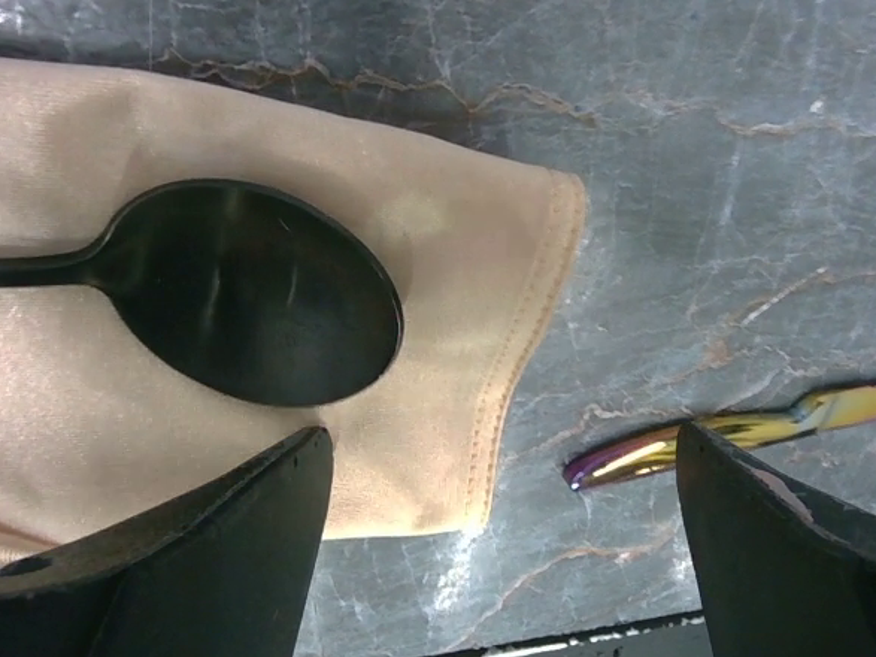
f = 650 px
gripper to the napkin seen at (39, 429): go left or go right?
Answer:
left
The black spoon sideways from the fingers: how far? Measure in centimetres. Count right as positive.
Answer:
-4.4
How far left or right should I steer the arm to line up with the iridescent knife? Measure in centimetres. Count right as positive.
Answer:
4.4
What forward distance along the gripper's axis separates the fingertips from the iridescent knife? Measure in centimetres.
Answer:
3.0
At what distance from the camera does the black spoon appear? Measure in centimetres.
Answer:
11.1
